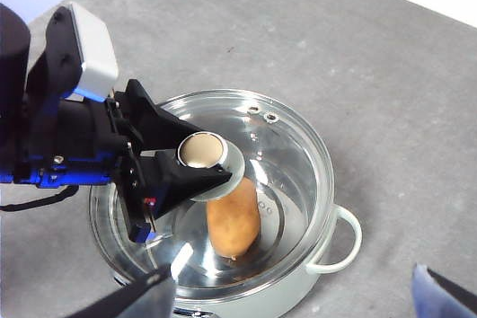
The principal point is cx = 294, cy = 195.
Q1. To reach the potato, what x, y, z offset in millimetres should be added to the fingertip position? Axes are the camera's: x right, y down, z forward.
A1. -64, -6, 279

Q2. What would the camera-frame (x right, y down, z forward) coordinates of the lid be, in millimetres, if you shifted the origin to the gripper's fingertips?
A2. -10, -68, 322

